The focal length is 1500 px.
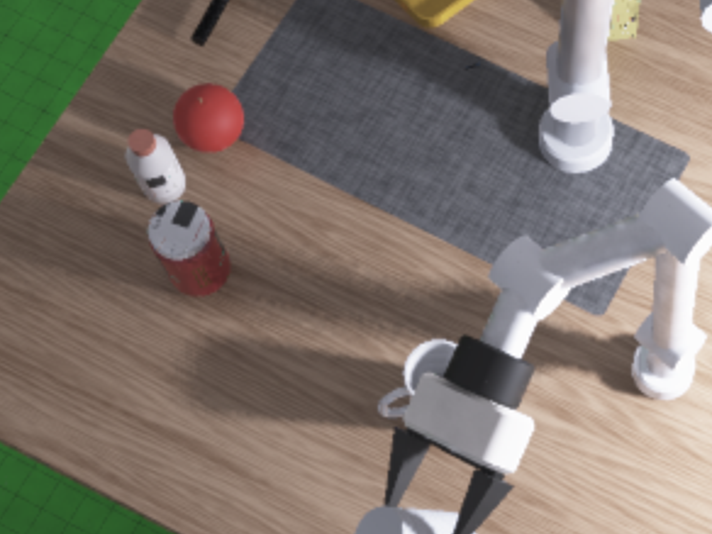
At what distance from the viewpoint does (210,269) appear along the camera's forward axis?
1737 millimetres

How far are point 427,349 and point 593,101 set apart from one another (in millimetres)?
332

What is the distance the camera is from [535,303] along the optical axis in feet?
4.269

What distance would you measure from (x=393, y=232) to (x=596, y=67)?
13.14 inches

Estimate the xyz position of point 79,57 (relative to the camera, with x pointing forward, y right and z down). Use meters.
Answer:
(2.842, -0.510, -0.389)

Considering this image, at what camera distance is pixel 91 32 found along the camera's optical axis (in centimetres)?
286.0

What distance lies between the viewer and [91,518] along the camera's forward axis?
2.491 metres

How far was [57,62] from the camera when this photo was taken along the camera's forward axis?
2843 mm

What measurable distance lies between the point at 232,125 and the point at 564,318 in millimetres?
459

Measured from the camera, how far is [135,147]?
175.0cm

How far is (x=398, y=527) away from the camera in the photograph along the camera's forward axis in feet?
4.209

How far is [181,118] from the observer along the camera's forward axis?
5.943ft

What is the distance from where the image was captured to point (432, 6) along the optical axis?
1911 millimetres

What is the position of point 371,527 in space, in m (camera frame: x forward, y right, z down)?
(1.305, 0.014, 0.226)

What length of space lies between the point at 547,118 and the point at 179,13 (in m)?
0.504

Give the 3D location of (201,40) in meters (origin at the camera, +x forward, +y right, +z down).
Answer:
(1.896, -0.191, -0.283)
